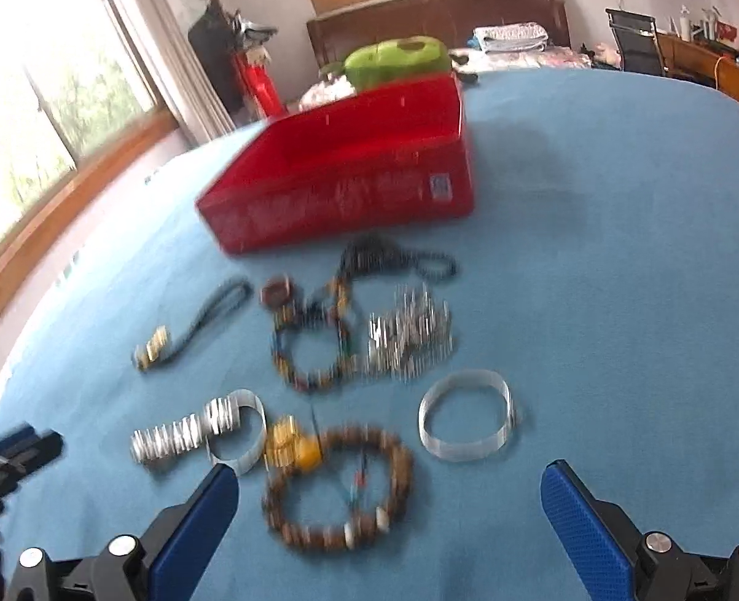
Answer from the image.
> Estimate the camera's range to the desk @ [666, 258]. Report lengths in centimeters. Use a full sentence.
By my estimate, the desk @ [666, 258] is 20.1 centimeters from the camera.
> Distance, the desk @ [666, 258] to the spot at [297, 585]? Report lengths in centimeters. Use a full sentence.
The desk @ [666, 258] and the spot at [297, 585] sit about 30.1 centimeters from each other.
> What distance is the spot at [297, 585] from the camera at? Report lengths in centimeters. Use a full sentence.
From the viewpoint of this photo, the spot at [297, 585] is 13.7 centimeters away.
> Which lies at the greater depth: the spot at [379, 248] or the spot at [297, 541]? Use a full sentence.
Depth comparison of the spot at [379, 248] and the spot at [297, 541]: the farther is the spot at [379, 248].
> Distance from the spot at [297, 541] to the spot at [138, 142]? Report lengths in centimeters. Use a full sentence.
A straight line from the spot at [138, 142] to the spot at [297, 541] would be 203.9 centimeters long.
